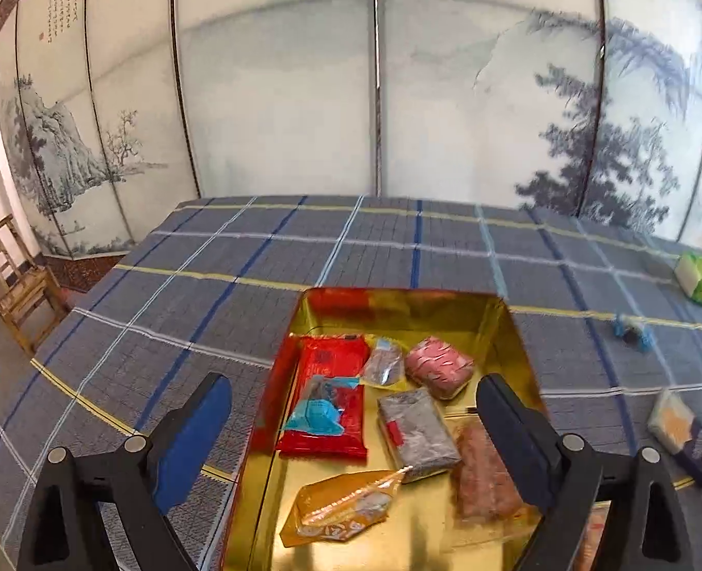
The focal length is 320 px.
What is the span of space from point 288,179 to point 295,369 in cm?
59.7

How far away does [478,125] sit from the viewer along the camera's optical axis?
0.57m

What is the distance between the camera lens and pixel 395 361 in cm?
23.8

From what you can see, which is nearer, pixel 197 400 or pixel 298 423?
pixel 197 400

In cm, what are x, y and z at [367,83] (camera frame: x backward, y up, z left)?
(-56.8, 42.1, -3.4)

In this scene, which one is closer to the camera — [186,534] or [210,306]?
[186,534]

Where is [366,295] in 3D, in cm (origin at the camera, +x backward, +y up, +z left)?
(-26.9, -0.8, -1.3)

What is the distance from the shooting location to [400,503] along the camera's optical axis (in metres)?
0.17

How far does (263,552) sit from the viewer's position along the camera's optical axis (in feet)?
0.46

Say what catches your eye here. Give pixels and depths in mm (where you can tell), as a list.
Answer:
- gold tin (402, 303): 273 mm
- orange packet (341, 508): 137 mm
- grey packet (419, 435): 182 mm
- pink packet (439, 368): 228 mm
- white-and-navy packet (685, 429)
- small blue snack packet (317, 410): 190 mm

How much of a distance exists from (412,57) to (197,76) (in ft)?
1.67

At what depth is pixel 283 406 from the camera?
8.53 inches

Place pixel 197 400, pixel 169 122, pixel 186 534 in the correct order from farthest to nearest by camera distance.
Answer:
pixel 169 122
pixel 186 534
pixel 197 400

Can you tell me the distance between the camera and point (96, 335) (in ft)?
0.97

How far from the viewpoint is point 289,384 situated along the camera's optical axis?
0.23m

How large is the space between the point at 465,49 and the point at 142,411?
76.0cm

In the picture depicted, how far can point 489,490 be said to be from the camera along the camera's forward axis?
150mm

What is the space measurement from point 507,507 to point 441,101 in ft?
2.20
